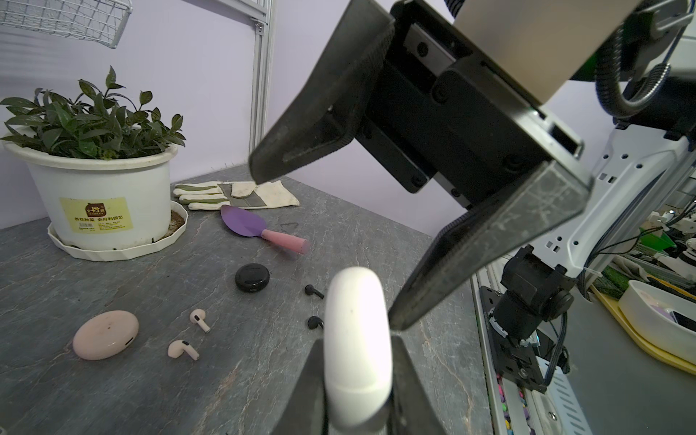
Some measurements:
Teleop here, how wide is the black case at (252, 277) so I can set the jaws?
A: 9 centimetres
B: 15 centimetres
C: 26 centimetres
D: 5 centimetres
D
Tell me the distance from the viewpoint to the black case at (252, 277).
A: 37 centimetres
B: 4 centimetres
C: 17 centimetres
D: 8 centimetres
A
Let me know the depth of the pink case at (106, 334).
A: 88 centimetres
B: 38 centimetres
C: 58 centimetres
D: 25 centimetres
D
